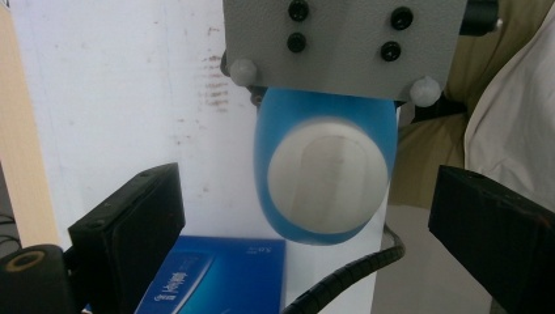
Prompt: Compute the depth of point x=132, y=97 in camera coordinates. Answer in cm.
Response: About 38.2 centimetres.

Prompt: From where this photo was taken, how far away is point x=418, y=264, in cm?
Response: About 120.1 centimetres.

Prompt: What is the distance between the camera and point x=189, y=246, in cm?
Response: About 40.2 centimetres.

Prompt: I want the depth gap: how far behind point x=395, y=38 is point x=221, y=147, in cm?
Response: About 30.8 centimetres.

